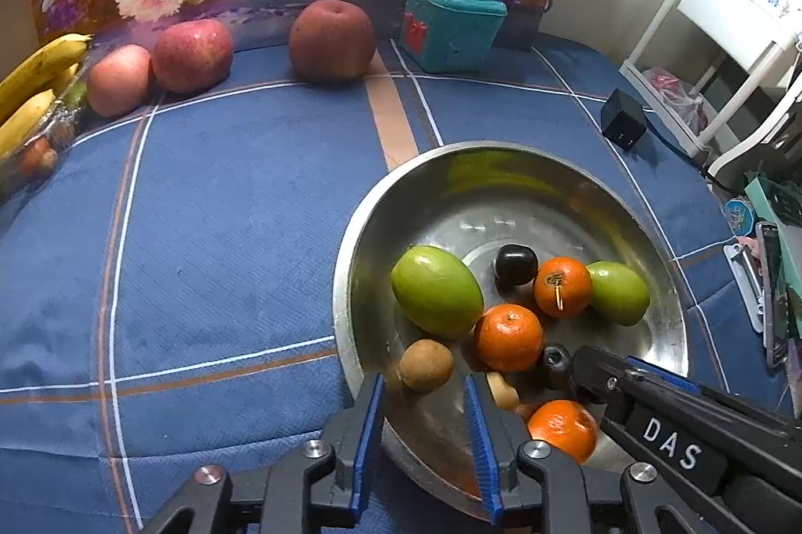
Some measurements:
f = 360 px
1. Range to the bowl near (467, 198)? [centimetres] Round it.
~23 centimetres
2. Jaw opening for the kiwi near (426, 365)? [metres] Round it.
~0.03 metres
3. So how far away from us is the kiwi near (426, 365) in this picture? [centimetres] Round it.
~17 centimetres
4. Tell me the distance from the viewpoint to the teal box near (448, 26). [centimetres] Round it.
~25 centimetres
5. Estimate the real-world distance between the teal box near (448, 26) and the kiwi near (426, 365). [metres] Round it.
~0.29 metres
